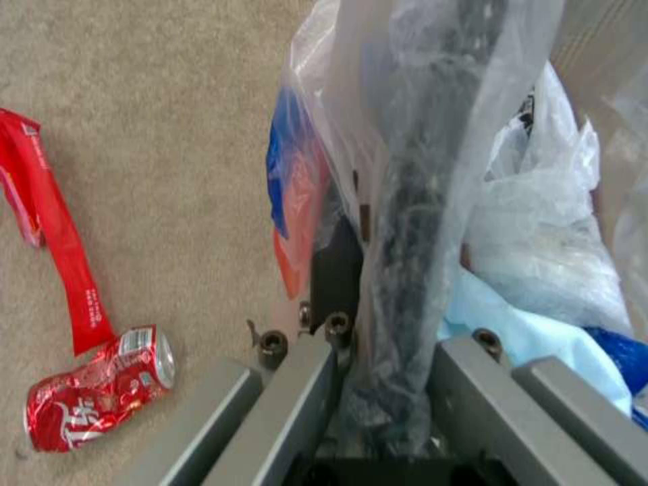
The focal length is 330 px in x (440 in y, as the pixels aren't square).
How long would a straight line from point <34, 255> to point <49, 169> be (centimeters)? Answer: About 8.3cm.
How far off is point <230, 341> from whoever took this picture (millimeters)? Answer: 435mm or so.
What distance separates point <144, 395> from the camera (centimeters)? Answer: 37.6cm.
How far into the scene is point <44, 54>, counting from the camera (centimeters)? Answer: The depth is 42.1cm.
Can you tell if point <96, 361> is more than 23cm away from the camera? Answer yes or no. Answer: Yes.
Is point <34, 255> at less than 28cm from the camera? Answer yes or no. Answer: No.
